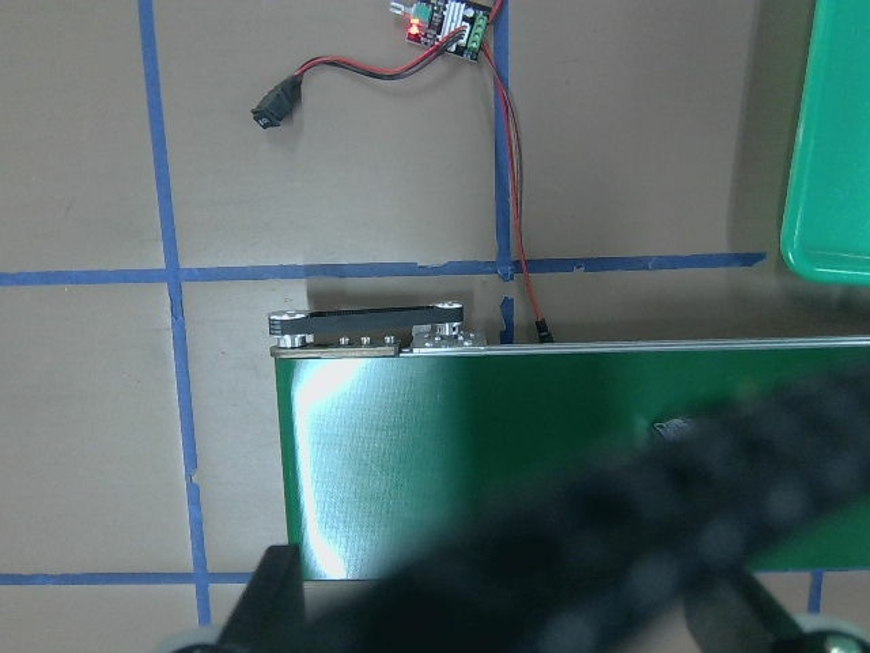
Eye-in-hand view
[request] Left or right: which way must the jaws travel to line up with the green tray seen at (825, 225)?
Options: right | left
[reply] right
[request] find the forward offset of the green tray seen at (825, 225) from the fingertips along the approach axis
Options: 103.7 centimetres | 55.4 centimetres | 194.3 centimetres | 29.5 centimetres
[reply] 29.5 centimetres
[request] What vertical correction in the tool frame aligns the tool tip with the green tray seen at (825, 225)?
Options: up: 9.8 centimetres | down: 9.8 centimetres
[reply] up: 9.8 centimetres
